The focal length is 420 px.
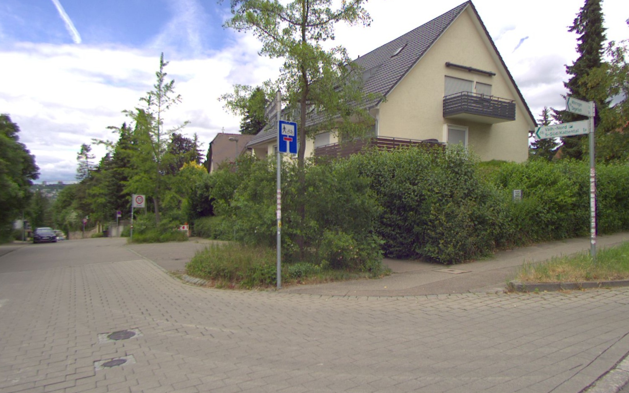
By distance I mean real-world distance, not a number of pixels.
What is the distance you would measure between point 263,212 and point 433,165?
4.77 meters

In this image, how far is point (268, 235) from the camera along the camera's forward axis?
9090 millimetres

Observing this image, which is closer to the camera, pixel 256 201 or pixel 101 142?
pixel 256 201

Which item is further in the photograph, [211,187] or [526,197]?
[526,197]

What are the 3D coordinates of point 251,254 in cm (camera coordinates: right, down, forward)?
(-123, 108, 811)

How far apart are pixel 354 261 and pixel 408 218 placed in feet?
9.80

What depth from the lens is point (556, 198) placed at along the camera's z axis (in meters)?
13.0

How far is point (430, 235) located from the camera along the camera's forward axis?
35.7 ft

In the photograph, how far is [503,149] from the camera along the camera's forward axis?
84.6 feet

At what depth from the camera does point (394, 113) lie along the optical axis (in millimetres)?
21823

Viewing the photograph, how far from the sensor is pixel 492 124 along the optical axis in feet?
83.1

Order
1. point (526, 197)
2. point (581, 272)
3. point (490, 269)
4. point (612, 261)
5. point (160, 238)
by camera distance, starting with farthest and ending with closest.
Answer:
point (160, 238) > point (526, 197) > point (490, 269) > point (612, 261) > point (581, 272)

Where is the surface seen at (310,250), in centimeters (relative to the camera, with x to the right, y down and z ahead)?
(-10, 132, 1073)

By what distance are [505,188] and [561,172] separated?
2709 millimetres

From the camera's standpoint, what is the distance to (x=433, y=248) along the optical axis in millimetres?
10482

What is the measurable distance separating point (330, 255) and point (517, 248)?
576cm

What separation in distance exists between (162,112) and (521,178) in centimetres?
2522

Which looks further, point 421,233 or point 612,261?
point 421,233

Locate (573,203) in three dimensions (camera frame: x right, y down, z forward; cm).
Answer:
(846, 22, 1363)

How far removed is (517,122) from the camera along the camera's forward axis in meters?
26.4

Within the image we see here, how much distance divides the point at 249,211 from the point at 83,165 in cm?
7927

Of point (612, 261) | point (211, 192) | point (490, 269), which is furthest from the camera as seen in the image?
point (211, 192)

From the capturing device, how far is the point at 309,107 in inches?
428
